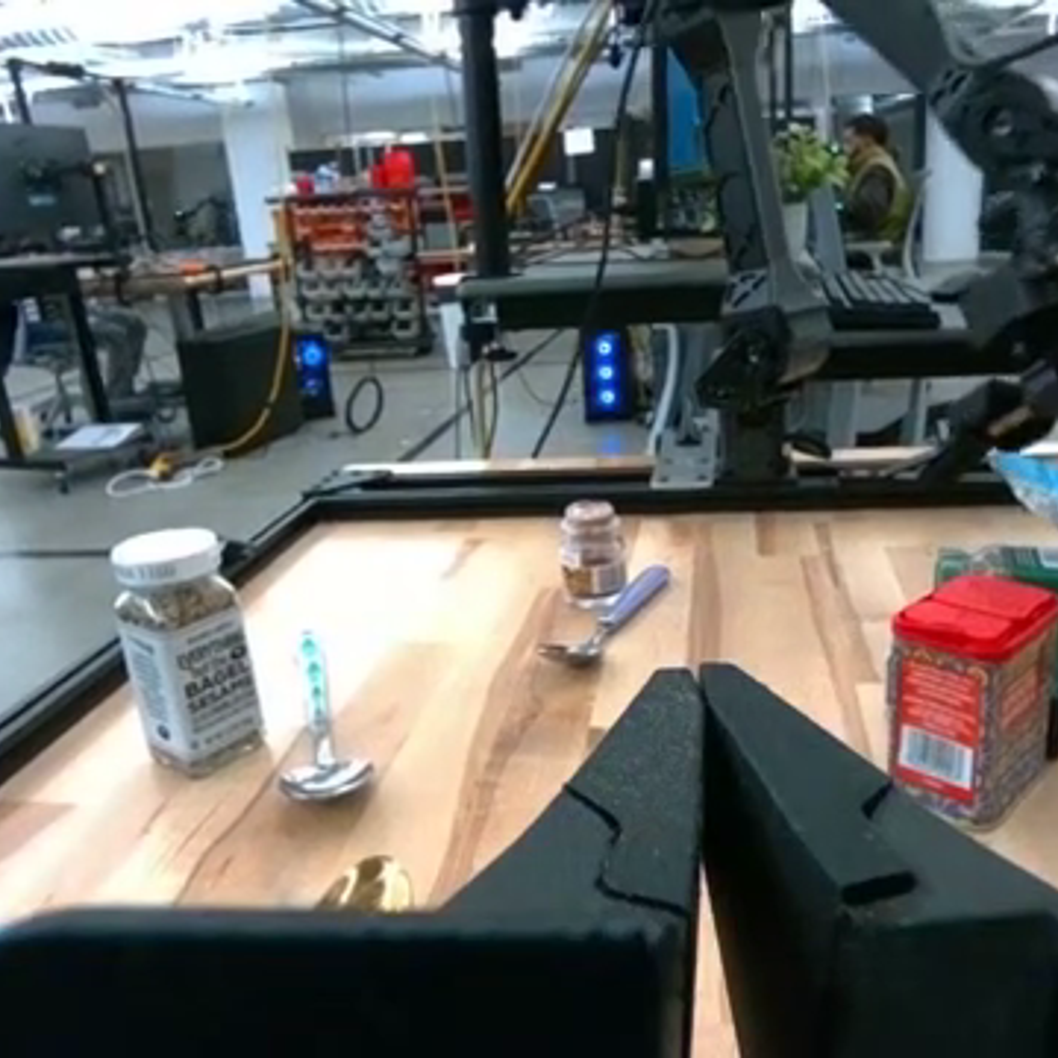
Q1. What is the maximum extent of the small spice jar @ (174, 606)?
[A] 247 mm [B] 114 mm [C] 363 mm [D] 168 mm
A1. [B]

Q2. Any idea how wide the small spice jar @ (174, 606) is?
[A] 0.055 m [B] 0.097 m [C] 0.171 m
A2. [A]

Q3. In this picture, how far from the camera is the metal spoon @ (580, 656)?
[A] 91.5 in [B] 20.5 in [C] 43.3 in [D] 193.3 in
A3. [B]

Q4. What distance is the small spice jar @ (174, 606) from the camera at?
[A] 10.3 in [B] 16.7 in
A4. [B]

